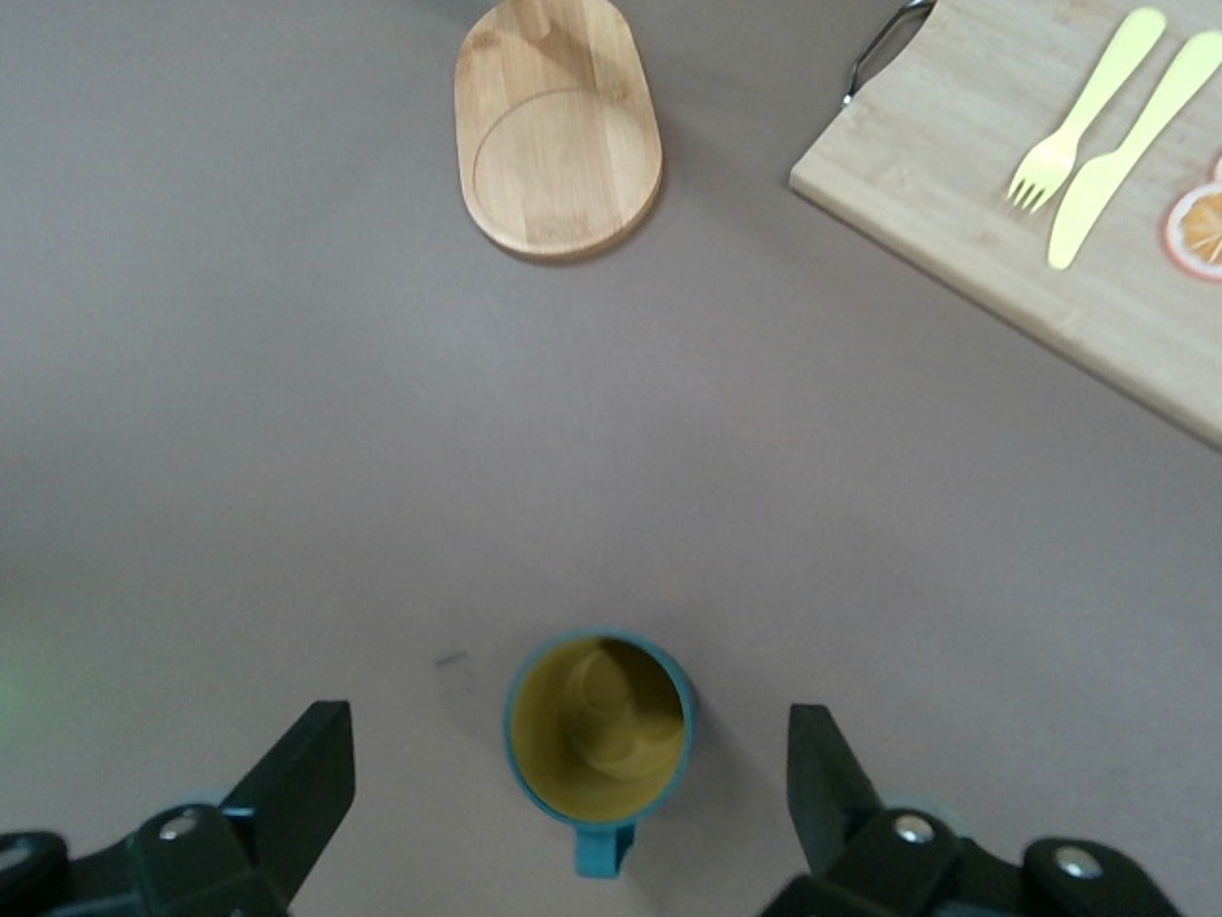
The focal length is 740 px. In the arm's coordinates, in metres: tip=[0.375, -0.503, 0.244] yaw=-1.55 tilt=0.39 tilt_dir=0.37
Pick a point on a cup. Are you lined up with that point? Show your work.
Cup: at (600, 711)
Spot straight below the gripper: (668, 706)
Gap right in the picture ≈ -0.038 m
Gap up in the picture ≈ -0.002 m
Picture right, in the arm's axes = (cos(yaw), sin(yaw)) = (cos(-1.55), sin(-1.55)) = (0.021, -1.000)
Picture up, in the arm's axes = (-sin(yaw), cos(yaw)) = (1.000, 0.021)
Move = gap right × picture right + gap up × picture up = -0.038 × (0.021, -1.000) + (-0.002) × (1.000, 0.021) = (-0.003, 0.038) m
Target = tip + move = (0.375, -0.503) + (-0.003, 0.038) = (0.372, -0.465) m
Distance to move = √((-0.003)² + 0.038²) = 0.038 m
Lined up (within 0.02 m)? 0.038 ≥ 0.02, so no
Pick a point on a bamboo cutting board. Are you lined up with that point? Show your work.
Bamboo cutting board: at (913, 163)
Spot straight below the gripper: (668, 706)
Gap right in the picture ≈ 0.165 m
Gap up in the picture ≈ 0.313 m
Picture right, in the arm's axes = (cos(yaw), sin(yaw)) = (cos(-1.55), sin(-1.55)) = (0.021, -1.000)
Picture up, in the arm's axes = (-sin(yaw), cos(yaw)) = (1.000, 0.021)
Move = gap right × picture right + gap up × picture up = 0.165 × (0.021, -1.000) + 0.313 × (1.000, 0.021) = (0.316, -0.158) m
Target = tip + move = (0.375, -0.503) + (0.316, -0.158) = (0.691, -0.661) m
Distance to move = √(0.316² + (-0.158)²) = 0.353 m
Lined up (within 0.02 m)? 0.353 ≥ 0.02, so no
